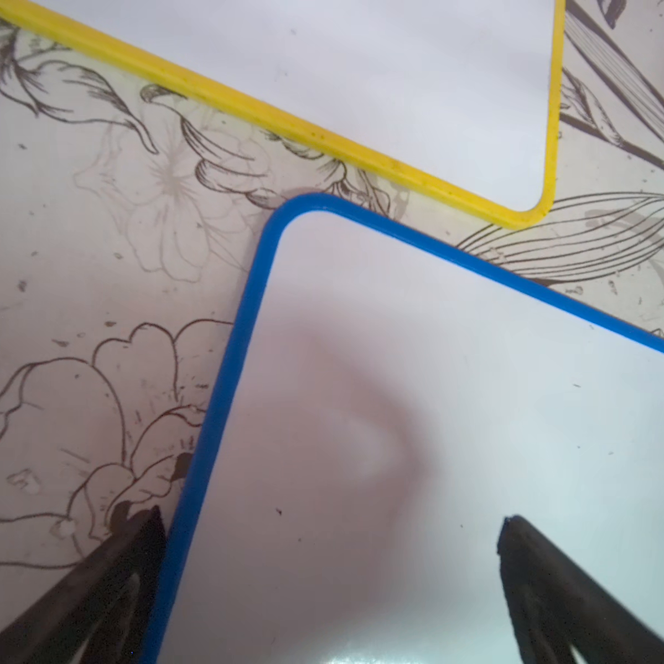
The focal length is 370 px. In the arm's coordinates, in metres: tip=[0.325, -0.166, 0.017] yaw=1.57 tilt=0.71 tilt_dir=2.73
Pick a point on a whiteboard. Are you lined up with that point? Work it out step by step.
Whiteboard: at (430, 399)
Where the gripper would land if it went straight down: (320, 522)
Error right in the image ≈ 0.036 m
Error up in the image ≈ 0.031 m
Image right, in the arm's axes = (cos(yaw), sin(yaw)) = (cos(1.57), sin(1.57)) = (0.001, 1.000)
Image up, in the arm's axes = (-sin(yaw), cos(yaw)) = (-1.000, 0.001)
Move = error right · image right + error up · image up = 0.036 · (0.001, 1.000) + 0.031 · (-1.000, 0.001) = (-0.031, 0.036) m
New position = tip + move = (0.325, -0.166) + (-0.031, 0.036) = (0.294, -0.130) m
Distance to move = √((-0.031)² + 0.036²) = 0.048 m
Lined up (within 0.02 m)? 0.048 ≥ 0.02, so no
